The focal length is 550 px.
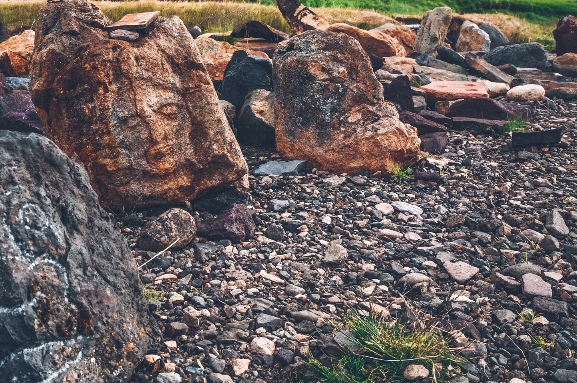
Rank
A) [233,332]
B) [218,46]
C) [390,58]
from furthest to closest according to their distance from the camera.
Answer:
[390,58], [218,46], [233,332]

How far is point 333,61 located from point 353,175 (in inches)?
56.4

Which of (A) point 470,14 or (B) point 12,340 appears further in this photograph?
(A) point 470,14

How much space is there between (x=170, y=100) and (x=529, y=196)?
12.8 ft

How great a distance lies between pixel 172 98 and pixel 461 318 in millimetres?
3136

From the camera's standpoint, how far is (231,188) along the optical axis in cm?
553

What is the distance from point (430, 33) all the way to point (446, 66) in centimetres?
273

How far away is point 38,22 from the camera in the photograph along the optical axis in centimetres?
520

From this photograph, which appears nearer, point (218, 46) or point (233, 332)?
point (233, 332)

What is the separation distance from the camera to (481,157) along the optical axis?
7.30 metres

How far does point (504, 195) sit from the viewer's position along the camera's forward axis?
6169mm

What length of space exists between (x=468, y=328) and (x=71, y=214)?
2657mm

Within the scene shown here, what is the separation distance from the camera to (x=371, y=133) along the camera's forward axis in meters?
6.40

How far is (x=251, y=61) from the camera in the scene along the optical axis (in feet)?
27.7

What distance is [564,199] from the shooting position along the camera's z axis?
6138mm

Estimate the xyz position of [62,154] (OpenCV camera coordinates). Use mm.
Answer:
(-1283, -207, 2966)

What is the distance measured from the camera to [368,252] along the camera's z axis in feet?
15.6

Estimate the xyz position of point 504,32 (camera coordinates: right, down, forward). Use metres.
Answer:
(9.11, -6.80, 24.08)

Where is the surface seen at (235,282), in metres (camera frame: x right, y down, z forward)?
(-0.41, 0.68, 4.15)

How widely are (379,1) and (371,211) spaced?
28268 mm

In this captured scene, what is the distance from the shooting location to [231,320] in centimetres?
371

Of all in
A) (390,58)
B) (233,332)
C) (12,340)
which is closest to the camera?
(12,340)

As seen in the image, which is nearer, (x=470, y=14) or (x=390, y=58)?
(x=390, y=58)
